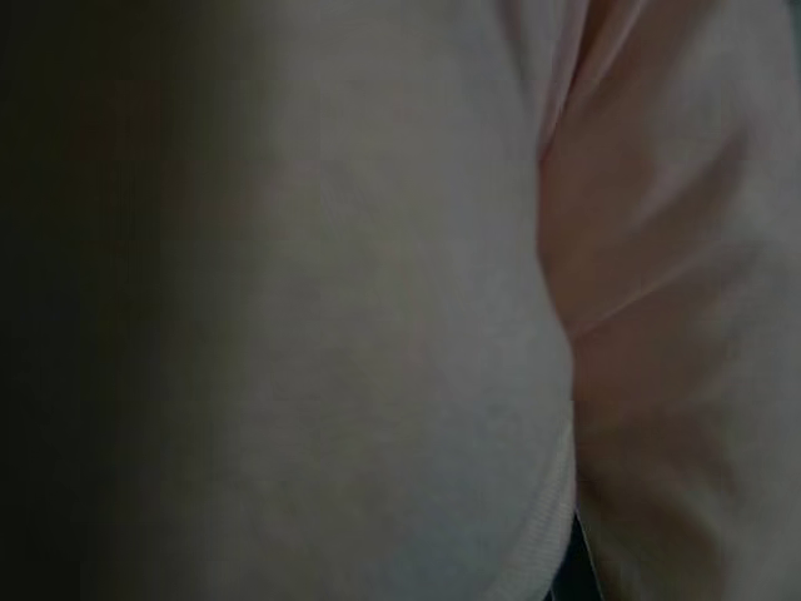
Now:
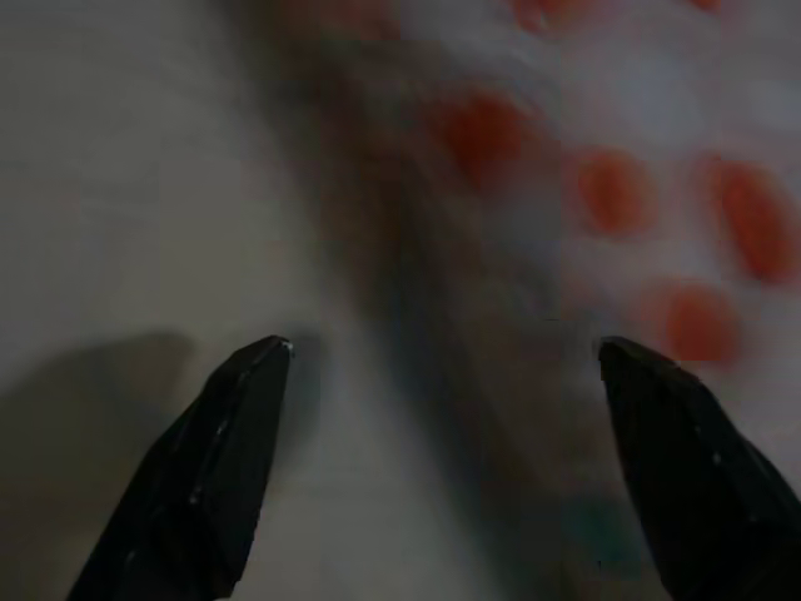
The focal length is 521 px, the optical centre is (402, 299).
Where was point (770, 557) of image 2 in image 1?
on the gripper
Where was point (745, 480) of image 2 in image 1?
on the gripper
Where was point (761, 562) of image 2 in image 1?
on the gripper
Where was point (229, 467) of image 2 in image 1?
on the gripper
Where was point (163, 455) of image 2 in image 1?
on the gripper
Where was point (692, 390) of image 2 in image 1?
on the gripper
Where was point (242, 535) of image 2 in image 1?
on the gripper
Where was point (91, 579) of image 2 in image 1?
on the gripper
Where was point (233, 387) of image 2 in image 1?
on the gripper
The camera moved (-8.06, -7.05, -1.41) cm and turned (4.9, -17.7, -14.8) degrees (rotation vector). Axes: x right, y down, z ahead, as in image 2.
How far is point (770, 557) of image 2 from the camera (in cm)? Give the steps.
Match in image 1: it moves with the camera, so can't triangulate
Depth ≈ 6.7 cm
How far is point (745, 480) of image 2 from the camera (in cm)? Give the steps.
Match in image 1: it moves with the camera, so can't triangulate
Depth ≈ 7.1 cm
